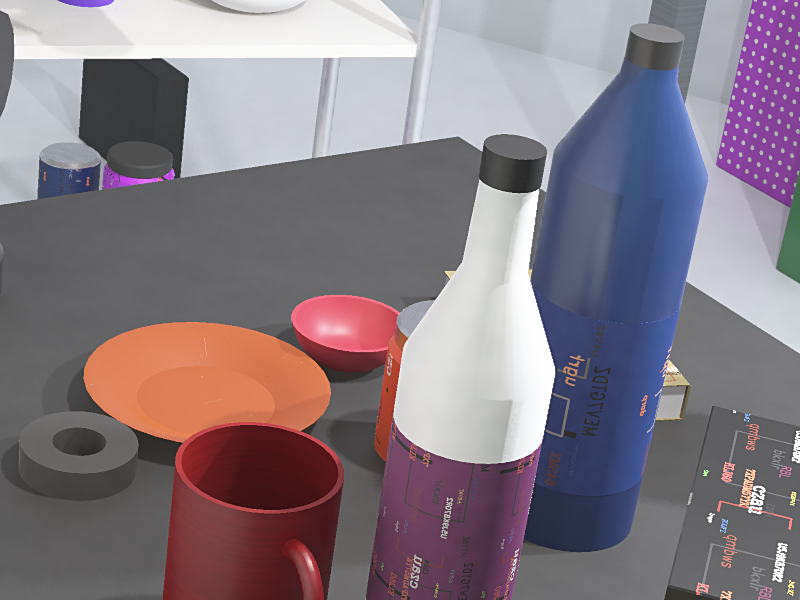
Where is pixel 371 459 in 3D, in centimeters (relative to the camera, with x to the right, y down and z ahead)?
(-1.8, 10.0, 122.3)

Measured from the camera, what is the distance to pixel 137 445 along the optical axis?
3.825 feet

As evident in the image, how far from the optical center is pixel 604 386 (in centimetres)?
110.9

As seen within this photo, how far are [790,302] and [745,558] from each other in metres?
2.295

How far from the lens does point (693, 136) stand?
1079 millimetres

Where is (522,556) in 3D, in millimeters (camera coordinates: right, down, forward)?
(72, 151, 1149)

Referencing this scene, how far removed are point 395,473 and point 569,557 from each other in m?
0.219

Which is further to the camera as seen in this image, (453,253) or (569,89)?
(569,89)

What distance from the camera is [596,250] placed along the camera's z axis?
1.074 m

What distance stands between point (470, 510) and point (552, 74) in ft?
9.702

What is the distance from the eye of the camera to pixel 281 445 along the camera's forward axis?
1.027 meters

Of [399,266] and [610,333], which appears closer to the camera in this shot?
[610,333]

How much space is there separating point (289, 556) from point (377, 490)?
23.9 cm

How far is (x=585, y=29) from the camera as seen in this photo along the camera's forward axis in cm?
389.1

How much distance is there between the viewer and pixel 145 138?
3.062 metres

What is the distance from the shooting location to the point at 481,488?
95.3 centimetres

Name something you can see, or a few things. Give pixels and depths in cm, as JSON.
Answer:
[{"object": "bowl", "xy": [345, 331], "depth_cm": 135.5}, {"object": "bottle", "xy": [470, 406], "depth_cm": 93.1}]

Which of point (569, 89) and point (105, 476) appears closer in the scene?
point (105, 476)
